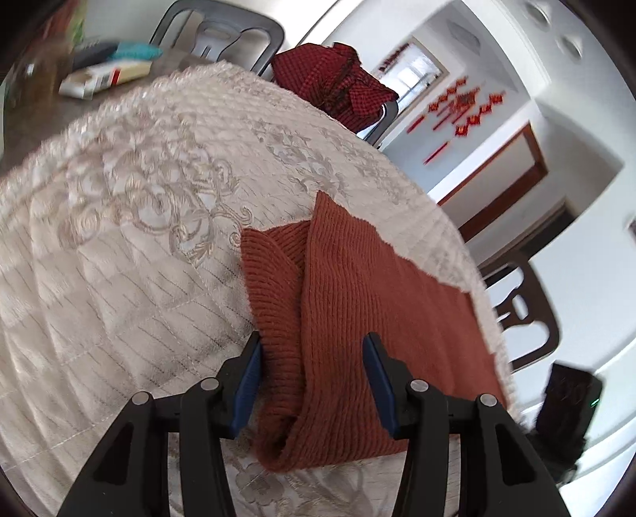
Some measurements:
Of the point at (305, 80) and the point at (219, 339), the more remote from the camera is the point at (305, 80).
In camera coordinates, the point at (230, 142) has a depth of 21 centimetres.
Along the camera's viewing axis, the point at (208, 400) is 7 centimetres out.
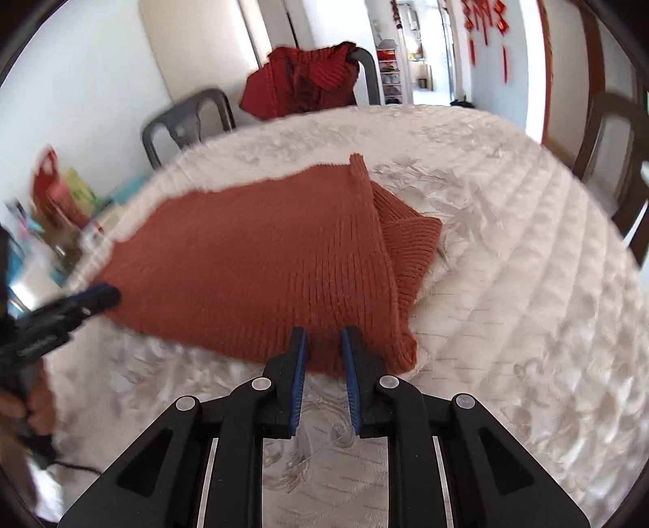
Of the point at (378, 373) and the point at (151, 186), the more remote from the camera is the point at (151, 186).
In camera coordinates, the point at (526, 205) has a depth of 17 centimetres.
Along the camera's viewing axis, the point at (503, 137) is 27 centimetres out.
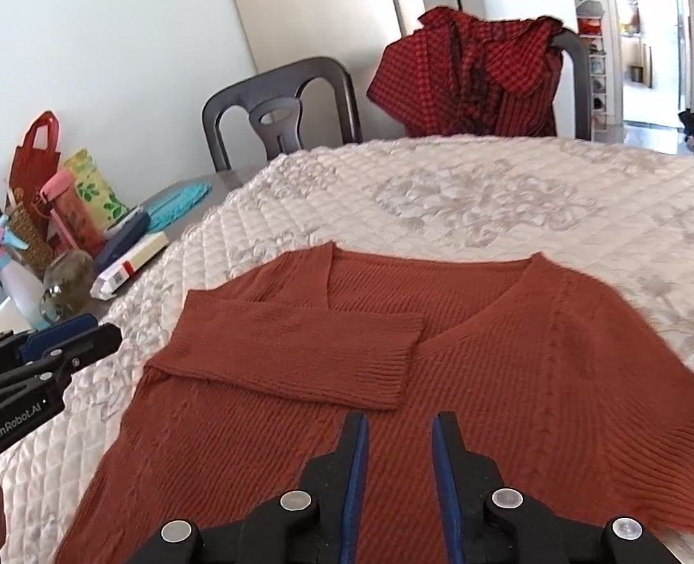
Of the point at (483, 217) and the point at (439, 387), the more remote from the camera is the point at (483, 217).
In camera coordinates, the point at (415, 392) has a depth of 22 centimetres.
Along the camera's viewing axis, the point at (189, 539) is 6 centimetres out.
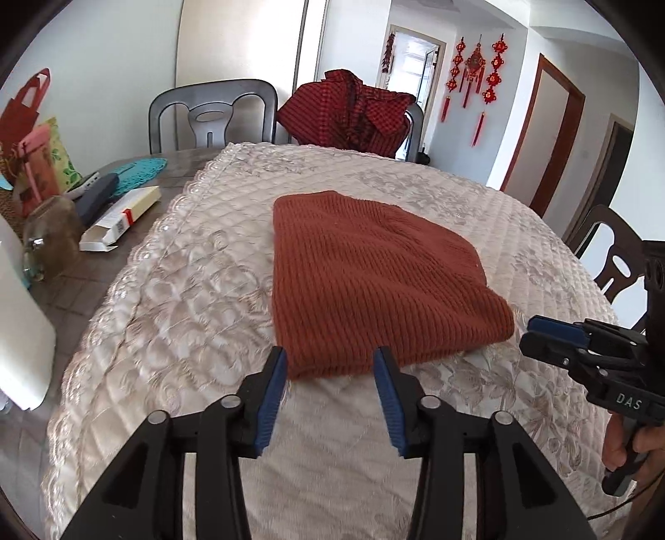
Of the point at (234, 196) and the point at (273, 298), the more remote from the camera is the point at (234, 196).
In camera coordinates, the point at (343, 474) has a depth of 12 centimetres.
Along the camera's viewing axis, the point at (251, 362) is 16 centimetres out.
